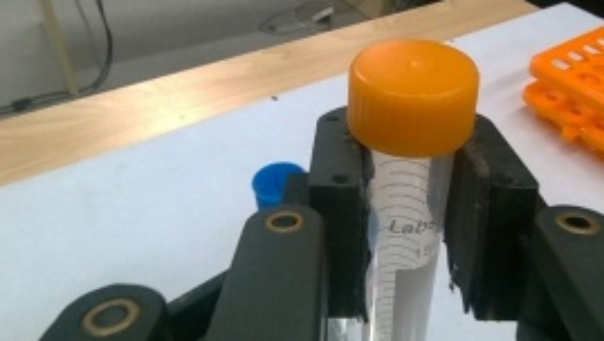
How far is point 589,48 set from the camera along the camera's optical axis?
1.207ft

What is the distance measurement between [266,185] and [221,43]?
67.57 inches

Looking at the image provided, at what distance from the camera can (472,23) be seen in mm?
536

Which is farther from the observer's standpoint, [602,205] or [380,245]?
[602,205]

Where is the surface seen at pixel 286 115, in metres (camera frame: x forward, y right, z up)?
(0.370, -0.011, 0.042)

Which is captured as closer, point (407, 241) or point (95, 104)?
point (407, 241)

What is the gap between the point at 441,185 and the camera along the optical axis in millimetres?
91

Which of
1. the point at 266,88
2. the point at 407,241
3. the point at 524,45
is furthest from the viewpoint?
the point at 524,45

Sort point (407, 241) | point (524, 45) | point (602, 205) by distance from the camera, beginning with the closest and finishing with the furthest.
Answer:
point (407, 241) → point (602, 205) → point (524, 45)

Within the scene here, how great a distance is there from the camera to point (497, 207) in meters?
0.076

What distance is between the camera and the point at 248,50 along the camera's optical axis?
172.7 centimetres

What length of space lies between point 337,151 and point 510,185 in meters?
0.031

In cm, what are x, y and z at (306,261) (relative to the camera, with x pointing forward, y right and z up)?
(6.5, 0.1, -1.2)

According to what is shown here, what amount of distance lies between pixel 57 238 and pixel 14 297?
37 millimetres

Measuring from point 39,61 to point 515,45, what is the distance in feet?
5.571

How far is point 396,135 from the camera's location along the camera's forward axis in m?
0.086

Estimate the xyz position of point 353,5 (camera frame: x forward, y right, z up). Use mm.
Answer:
(1974, 216, 685)

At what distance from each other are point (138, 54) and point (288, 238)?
5.802 feet

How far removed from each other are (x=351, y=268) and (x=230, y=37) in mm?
1819

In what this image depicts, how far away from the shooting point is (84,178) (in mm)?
318

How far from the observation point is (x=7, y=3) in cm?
204.5

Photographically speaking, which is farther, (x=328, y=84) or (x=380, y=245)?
(x=328, y=84)

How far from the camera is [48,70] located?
1.682 meters
